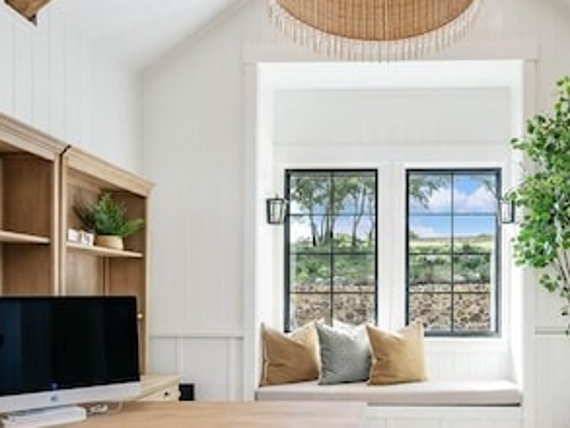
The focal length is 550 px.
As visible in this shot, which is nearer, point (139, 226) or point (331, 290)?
point (139, 226)

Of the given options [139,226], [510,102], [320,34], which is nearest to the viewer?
[320,34]

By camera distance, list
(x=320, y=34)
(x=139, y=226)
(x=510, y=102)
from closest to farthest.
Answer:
(x=320, y=34) < (x=139, y=226) < (x=510, y=102)

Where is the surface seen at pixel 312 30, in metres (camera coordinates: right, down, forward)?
(0.11, -0.58, 1.88)

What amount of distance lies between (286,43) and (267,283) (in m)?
1.74

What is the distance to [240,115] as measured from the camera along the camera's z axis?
13.7ft

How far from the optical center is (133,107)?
420 cm

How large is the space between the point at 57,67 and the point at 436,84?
260cm

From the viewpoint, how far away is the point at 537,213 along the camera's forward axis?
307 cm

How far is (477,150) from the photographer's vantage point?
438 cm

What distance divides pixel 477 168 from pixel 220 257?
2153 millimetres

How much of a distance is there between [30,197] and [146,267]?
0.96 meters

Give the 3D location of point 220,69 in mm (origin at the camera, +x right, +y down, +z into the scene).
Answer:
(-404, -993, 4249)

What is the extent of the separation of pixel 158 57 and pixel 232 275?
5.29 feet

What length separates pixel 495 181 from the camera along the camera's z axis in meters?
4.37

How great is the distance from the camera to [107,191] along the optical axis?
3770mm

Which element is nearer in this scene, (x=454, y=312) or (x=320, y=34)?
(x=320, y=34)

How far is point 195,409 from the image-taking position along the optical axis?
2.40 metres

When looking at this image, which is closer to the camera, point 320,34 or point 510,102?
point 320,34

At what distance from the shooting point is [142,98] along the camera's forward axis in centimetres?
434

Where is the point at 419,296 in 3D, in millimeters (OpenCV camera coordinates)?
(1103, 676, 4361)

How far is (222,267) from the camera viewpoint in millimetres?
4044

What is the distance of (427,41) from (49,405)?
1930 millimetres
